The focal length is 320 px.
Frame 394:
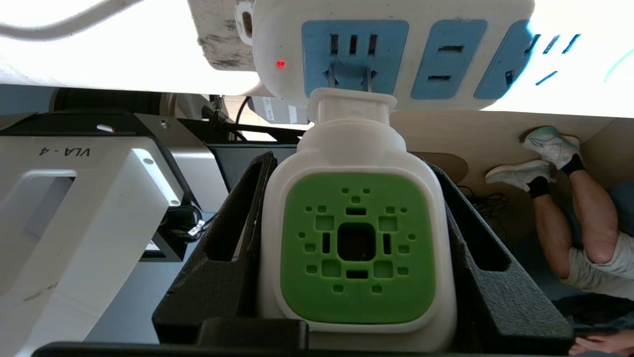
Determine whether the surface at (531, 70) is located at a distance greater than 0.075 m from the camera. yes
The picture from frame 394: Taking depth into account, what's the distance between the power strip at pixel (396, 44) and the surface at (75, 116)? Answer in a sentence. A straight line from the power strip at pixel (396, 44) to the surface at (75, 116) would be 0.439 m long.
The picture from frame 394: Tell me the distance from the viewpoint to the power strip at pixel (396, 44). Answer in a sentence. The camera is separated from the power strip at pixel (396, 44) by 0.120 m.
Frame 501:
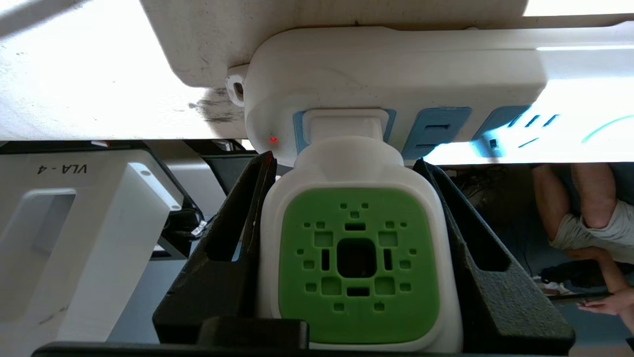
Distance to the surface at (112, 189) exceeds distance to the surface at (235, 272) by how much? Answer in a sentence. How much farther the surface at (112, 189) is than the surface at (235, 272) from the camera: 0.282 m.
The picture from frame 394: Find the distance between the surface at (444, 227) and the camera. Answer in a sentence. The depth of the surface at (444, 227) is 0.088 m.
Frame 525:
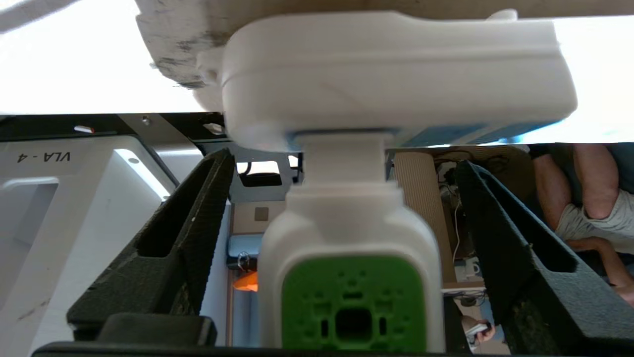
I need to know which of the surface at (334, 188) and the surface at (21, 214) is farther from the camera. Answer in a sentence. Between the surface at (334, 188) and the surface at (21, 214), the one lying at greater depth is the surface at (21, 214).
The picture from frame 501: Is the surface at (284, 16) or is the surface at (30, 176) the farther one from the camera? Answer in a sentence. Between the surface at (284, 16) and the surface at (30, 176), the one lying at greater depth is the surface at (30, 176).
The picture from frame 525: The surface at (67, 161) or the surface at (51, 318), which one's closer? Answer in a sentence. In the comparison between the surface at (51, 318) and the surface at (67, 161), the closer to the camera is the surface at (51, 318).
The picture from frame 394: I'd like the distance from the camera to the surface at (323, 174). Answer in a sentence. The distance from the camera to the surface at (323, 174) comes out to 0.090 m.
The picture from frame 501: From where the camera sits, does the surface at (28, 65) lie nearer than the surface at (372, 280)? no
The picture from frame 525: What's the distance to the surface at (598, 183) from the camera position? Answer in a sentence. The z-distance from the camera to the surface at (598, 183) is 1.206 m.
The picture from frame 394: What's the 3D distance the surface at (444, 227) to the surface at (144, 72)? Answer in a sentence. Between the surface at (444, 227) and the surface at (144, 72), the distance is 0.190 m.
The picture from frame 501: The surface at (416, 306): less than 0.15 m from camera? yes
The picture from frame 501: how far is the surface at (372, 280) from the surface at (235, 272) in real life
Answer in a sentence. The surface at (235, 272) and the surface at (372, 280) sit about 0.035 m from each other.
